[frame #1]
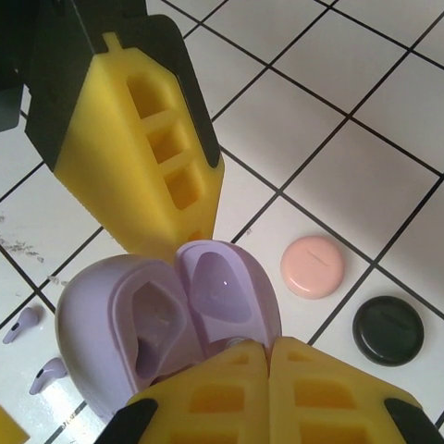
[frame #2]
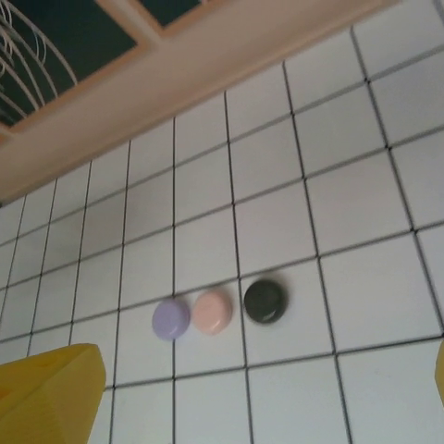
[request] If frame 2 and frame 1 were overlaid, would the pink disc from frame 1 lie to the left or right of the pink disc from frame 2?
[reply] Right.
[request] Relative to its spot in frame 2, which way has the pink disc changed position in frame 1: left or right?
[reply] Right.
